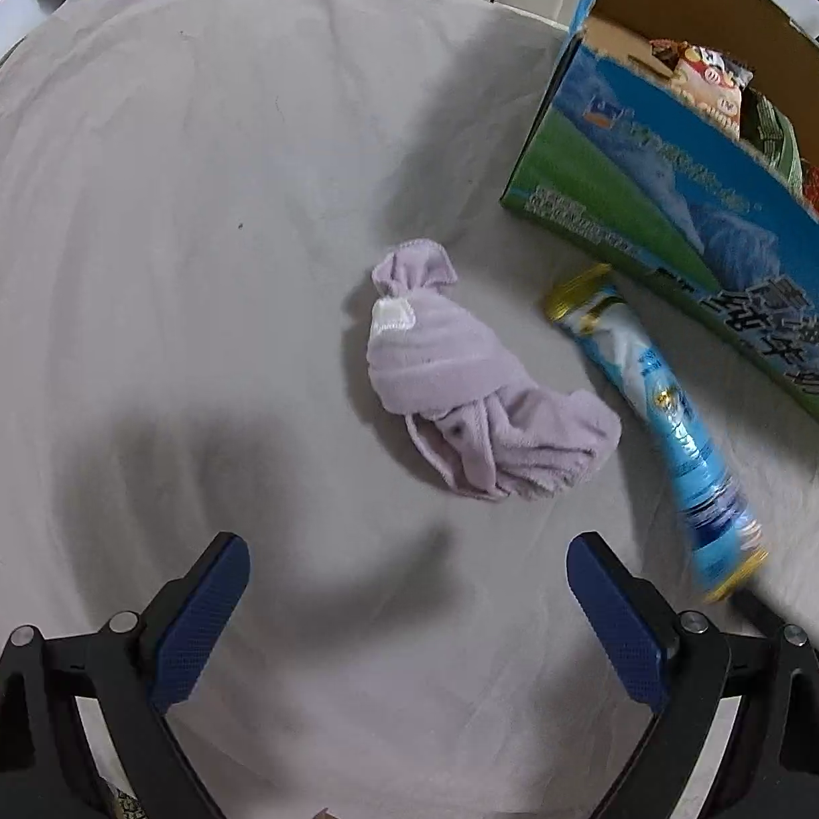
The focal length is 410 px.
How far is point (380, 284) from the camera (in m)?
0.160
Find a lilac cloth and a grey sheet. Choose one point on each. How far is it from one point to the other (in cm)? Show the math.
Lilac cloth: pixel (497, 435), depth ≈ 15.6 cm
Grey sheet: pixel (151, 223), depth ≈ 16.8 cm
Difference across the image ≈ 20.0 cm
Depth difference = 16.8 − 15.6 = 1.2 cm
Distance = √(difference across the image² + depth difference²) = √(20.0² + 1.2²) = 20.0 cm
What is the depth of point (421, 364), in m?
0.157
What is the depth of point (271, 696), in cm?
15.3
